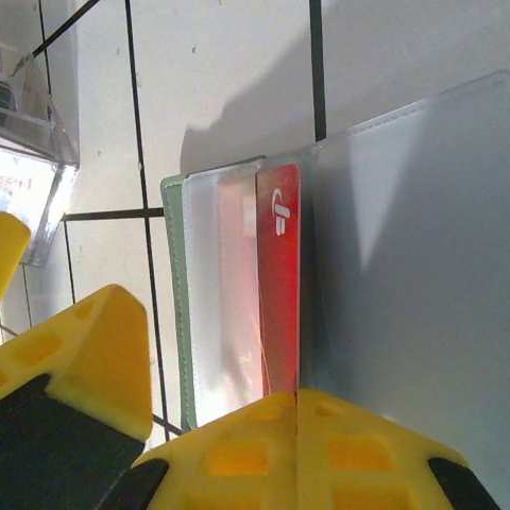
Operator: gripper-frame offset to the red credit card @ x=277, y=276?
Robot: 0.004 m to the left, 0.022 m up and 0.023 m forward
